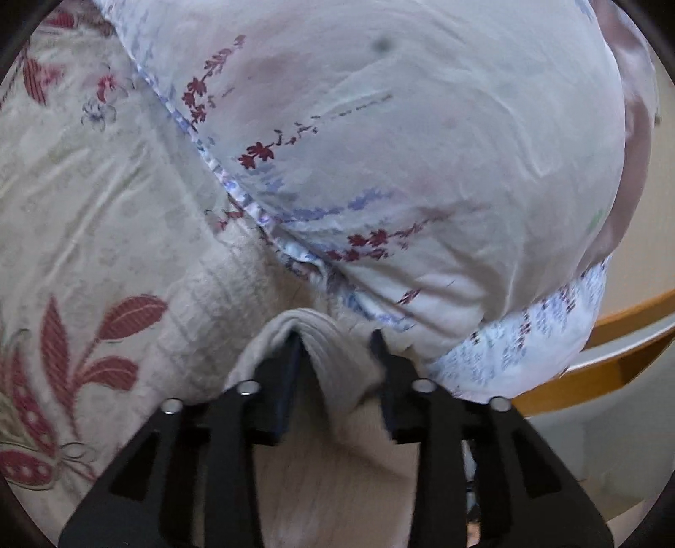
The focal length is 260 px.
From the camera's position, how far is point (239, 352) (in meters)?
0.101

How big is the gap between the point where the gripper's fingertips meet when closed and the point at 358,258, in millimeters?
46

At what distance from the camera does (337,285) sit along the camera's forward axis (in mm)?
183

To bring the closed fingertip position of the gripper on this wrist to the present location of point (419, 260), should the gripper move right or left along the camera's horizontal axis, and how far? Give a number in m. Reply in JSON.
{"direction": "right", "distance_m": 0.044}

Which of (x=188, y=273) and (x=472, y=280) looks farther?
(x=472, y=280)

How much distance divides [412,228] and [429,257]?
0.081ft

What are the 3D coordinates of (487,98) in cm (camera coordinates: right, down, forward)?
(5.3, -6.3, 6.3)

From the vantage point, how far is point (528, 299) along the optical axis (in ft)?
0.668

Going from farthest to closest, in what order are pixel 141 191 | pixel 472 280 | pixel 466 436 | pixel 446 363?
pixel 446 363
pixel 472 280
pixel 141 191
pixel 466 436

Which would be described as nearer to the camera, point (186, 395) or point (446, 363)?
point (186, 395)

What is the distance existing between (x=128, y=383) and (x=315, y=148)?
0.366ft

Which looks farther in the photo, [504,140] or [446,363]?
[446,363]

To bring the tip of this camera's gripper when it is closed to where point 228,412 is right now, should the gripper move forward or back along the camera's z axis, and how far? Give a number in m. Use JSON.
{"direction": "back", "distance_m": 0.066}

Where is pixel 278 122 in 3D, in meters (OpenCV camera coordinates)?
(-0.021, -0.055, 0.080)

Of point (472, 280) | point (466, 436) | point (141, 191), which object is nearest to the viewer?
point (466, 436)

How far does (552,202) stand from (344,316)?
0.150 metres

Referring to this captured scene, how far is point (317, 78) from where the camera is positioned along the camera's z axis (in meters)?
0.065

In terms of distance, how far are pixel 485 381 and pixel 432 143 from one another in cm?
42.4

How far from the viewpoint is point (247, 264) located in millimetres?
105

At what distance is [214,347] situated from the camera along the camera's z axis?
0.089 meters

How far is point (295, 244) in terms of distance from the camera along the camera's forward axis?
5.98 inches

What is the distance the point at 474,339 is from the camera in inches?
12.35

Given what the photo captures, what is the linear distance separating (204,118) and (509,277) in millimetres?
192

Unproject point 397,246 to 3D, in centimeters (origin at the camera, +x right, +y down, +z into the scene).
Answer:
(3.0, -1.5, 12.4)

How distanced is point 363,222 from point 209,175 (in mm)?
83

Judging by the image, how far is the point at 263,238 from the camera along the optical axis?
137 millimetres

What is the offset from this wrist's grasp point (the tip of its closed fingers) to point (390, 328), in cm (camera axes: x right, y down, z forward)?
(4.2, 0.4, 6.3)
